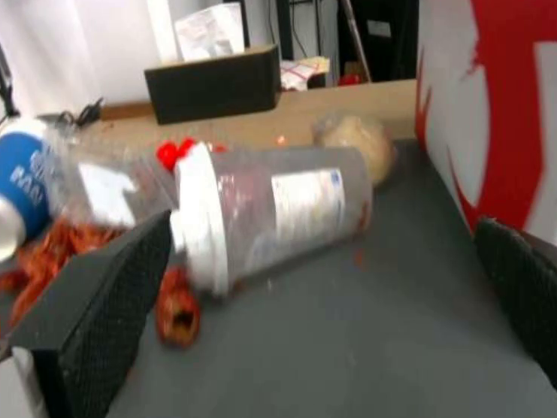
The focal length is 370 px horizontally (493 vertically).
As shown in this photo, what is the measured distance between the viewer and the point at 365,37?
7.870ft

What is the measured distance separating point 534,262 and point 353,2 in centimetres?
266.1

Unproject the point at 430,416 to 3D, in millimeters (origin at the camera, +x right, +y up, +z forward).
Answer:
(83, -85, 194)

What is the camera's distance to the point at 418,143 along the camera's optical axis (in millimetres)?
451

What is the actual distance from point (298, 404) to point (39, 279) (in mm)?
234

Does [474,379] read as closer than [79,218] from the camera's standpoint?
Yes

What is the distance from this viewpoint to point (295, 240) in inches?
11.36

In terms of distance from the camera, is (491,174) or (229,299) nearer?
(491,174)

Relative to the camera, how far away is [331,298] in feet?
0.912

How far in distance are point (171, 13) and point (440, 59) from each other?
2.017ft

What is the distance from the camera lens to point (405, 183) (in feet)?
1.264

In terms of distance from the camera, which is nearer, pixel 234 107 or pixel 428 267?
pixel 428 267

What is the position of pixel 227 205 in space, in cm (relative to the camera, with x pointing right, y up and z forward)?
(-3.6, 0.2, 25.8)

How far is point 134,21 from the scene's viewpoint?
2.303 ft

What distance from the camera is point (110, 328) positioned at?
0.278 ft

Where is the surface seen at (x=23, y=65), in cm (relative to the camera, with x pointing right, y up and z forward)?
(-58.3, 24.6, 84.2)

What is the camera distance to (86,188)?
349 mm

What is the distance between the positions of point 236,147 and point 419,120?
0.277 metres

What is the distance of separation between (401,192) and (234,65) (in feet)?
1.214

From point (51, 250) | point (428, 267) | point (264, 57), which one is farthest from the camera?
point (264, 57)

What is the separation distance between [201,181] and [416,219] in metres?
0.198

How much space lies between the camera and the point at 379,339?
23.9 cm

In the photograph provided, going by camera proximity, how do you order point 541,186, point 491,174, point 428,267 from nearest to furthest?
point 541,186 → point 491,174 → point 428,267
